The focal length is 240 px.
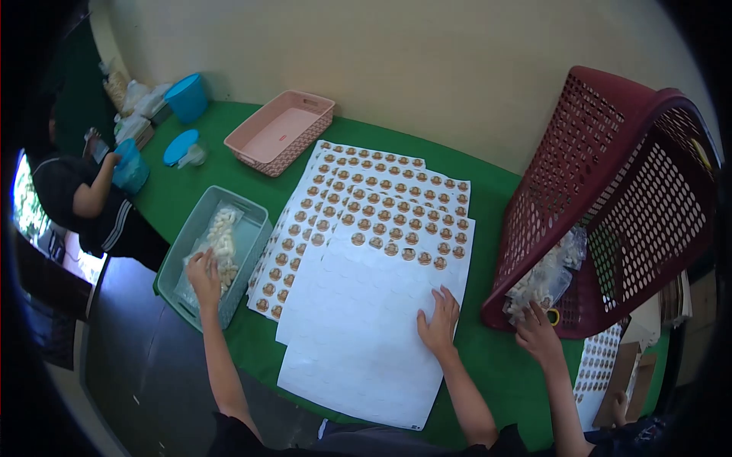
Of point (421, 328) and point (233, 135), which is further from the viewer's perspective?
point (233, 135)

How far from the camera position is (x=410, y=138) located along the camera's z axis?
71.8 cm

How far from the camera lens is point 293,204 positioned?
0.569 meters

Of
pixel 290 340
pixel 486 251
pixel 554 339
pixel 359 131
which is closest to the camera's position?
pixel 554 339

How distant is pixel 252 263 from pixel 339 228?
0.728 ft

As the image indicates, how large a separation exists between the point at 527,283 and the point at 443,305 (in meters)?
0.208

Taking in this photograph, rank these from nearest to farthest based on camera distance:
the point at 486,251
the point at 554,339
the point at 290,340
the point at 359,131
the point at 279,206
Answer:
the point at 554,339
the point at 290,340
the point at 486,251
the point at 279,206
the point at 359,131

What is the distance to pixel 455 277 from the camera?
493 mm

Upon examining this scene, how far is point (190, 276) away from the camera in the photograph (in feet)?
1.155

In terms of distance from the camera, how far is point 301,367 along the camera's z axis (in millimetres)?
394

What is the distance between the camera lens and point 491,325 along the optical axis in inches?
16.13

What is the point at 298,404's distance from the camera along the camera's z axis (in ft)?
1.177

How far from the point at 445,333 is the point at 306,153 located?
0.581 meters

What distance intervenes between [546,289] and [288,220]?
0.622m

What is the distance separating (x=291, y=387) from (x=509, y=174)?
0.835 metres

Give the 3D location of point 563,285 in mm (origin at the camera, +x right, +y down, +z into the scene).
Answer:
(424, 143, 375)

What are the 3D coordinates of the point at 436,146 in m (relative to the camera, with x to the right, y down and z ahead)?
(0.204, -0.237, 0.696)

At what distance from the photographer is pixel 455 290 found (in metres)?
0.477

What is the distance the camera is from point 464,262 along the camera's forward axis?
508mm

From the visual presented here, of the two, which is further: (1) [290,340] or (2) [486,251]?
(2) [486,251]

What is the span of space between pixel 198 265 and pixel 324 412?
0.388 m

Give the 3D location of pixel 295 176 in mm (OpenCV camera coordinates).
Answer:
(-208, -122, 610)

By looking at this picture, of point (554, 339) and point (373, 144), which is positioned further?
point (373, 144)
